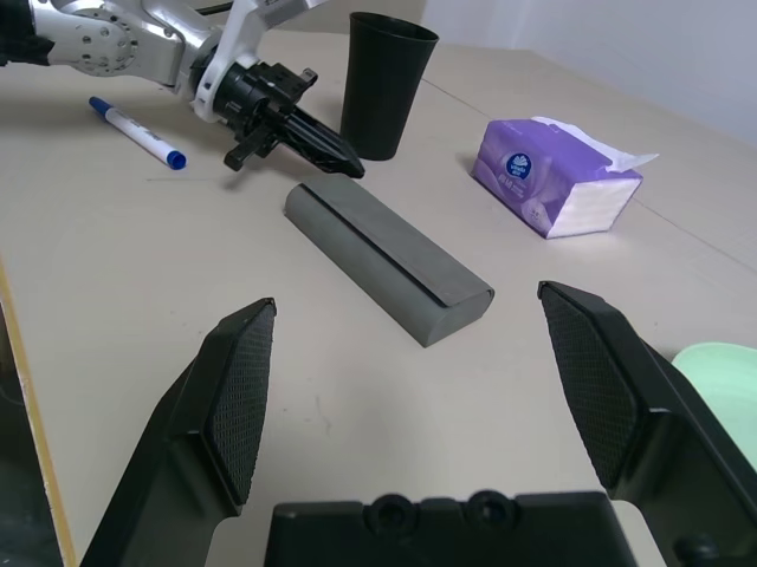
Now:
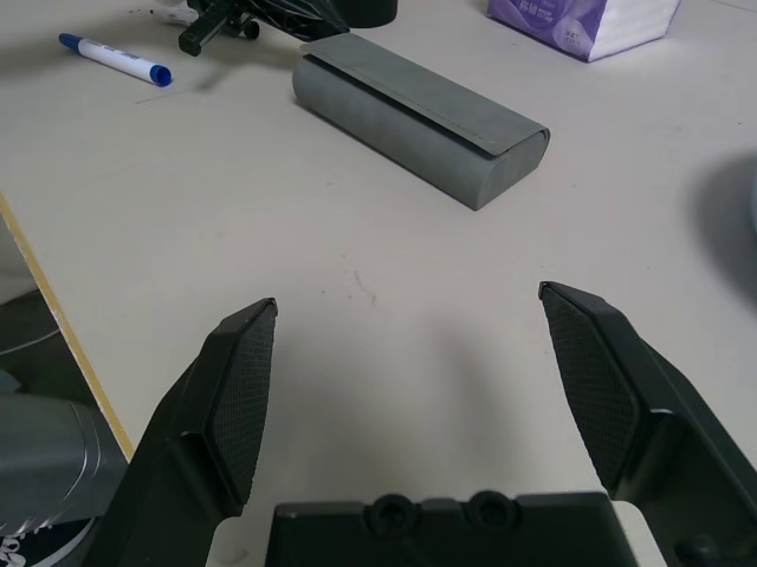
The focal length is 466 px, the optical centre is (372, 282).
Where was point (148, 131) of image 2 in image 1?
[149, 208]
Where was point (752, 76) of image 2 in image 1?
[672, 283]
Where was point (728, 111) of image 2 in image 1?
[648, 309]
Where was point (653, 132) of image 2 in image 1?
hidden
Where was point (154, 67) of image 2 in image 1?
[172, 152]
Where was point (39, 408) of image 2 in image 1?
out of view
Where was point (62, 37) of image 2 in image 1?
[92, 99]
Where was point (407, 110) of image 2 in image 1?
[383, 250]
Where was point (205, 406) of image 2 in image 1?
on the gripper
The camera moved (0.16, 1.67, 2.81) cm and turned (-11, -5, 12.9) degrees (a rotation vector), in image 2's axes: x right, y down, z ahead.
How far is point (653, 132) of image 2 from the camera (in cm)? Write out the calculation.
Same point in image 1: hidden, so can't triangulate
Depth by eye ≈ 29.1 cm
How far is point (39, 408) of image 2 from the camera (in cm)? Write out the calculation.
Same point in image 1: out of view, so can't triangulate
Depth by eye ≈ 36.0 cm
